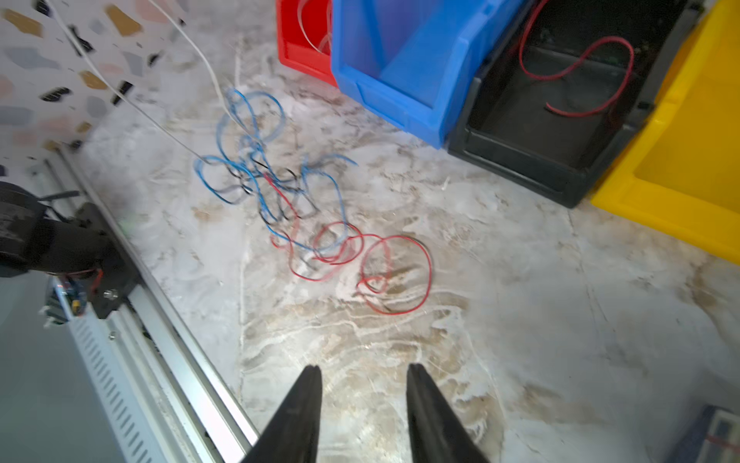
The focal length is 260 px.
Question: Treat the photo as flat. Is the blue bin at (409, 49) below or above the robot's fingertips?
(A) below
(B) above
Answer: (B)

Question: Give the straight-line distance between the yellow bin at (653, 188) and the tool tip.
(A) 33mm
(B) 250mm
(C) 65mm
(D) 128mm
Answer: (B)

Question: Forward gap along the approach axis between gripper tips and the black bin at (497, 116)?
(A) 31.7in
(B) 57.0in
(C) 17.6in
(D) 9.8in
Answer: (D)

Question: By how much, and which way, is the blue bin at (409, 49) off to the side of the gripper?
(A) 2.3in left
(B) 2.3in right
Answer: (B)

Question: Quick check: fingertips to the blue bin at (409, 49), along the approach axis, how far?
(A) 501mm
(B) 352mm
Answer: (B)

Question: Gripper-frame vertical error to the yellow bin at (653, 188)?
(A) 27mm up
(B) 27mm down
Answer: (A)

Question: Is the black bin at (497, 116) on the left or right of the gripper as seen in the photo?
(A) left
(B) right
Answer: (B)

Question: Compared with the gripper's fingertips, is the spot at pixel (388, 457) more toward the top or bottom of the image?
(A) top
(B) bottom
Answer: (B)

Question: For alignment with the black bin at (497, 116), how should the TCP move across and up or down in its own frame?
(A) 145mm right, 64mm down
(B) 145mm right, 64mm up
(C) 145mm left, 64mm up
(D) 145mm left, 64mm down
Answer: (B)

